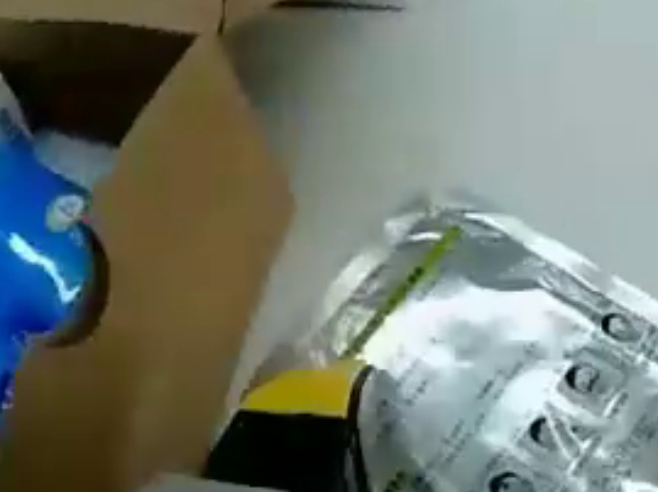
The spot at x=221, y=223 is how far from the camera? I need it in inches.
6.5 inches from the camera.
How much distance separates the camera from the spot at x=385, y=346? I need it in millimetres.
171 millimetres from the camera.
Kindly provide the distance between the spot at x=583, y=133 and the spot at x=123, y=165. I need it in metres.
Estimated: 0.173 metres.
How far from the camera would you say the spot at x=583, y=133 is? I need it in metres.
Looks like 0.190 metres.
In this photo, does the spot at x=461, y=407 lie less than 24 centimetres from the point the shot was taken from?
yes
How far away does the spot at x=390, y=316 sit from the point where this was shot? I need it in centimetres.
That's 17.6 centimetres.
